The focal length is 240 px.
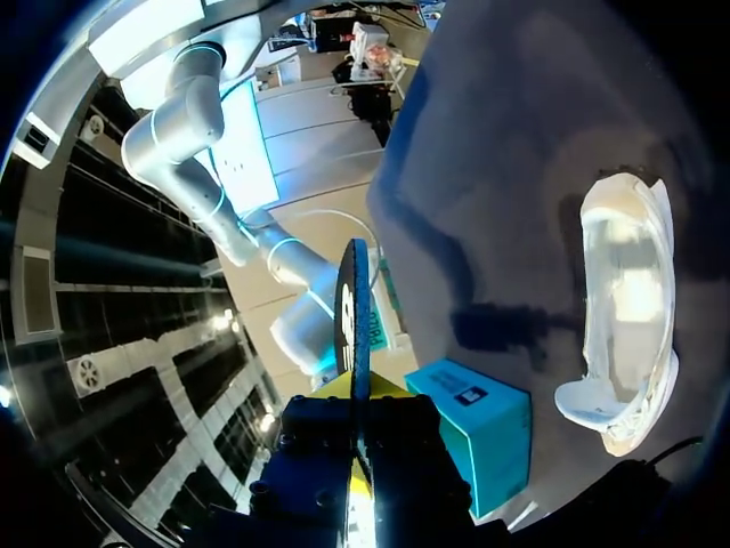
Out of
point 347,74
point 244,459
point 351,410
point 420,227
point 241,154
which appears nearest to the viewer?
point 351,410

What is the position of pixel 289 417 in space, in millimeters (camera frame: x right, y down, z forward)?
(-26, 49, 73)

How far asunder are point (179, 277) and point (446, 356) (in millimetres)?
6907

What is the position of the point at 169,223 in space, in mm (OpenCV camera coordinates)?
(-5378, -1574, 4973)

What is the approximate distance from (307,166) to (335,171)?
0.278m

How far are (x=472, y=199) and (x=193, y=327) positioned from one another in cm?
699.5

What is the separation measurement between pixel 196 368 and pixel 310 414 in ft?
22.293

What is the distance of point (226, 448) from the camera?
4581 millimetres

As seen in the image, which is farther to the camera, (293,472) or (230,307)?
(230,307)

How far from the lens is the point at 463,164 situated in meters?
0.349

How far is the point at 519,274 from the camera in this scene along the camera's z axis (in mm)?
307

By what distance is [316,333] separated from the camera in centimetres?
36.5

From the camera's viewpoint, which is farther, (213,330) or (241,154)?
(213,330)

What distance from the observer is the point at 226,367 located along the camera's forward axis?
616.5cm

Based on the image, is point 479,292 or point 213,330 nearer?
point 479,292

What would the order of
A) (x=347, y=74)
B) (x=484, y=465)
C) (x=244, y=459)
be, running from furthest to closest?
(x=244, y=459), (x=347, y=74), (x=484, y=465)

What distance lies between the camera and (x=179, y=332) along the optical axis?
4.659 meters

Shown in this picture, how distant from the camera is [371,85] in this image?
69.91 inches

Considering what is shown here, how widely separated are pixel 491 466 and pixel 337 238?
6.737 ft

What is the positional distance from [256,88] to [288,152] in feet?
3.989

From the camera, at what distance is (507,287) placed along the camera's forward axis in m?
0.344

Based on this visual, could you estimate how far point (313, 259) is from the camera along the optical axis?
18.05 inches

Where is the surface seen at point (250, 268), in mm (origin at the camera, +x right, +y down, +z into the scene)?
(-1003, -98, 1986)
